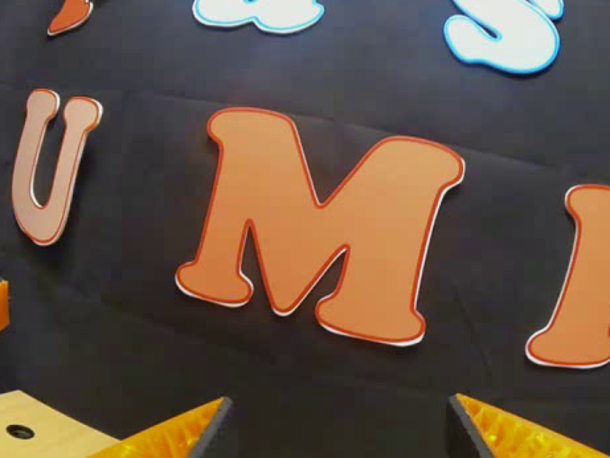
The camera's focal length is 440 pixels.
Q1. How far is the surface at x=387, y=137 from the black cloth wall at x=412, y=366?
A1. 15.6 inches.

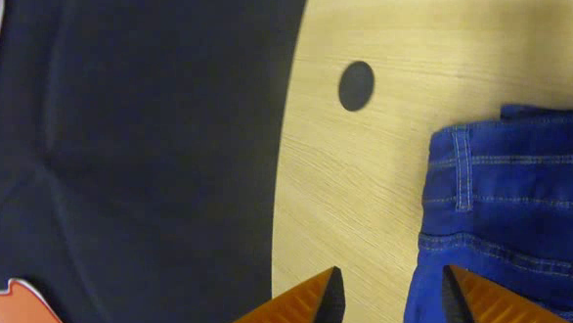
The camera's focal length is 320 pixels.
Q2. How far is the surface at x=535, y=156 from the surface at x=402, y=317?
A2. 8.9 inches.

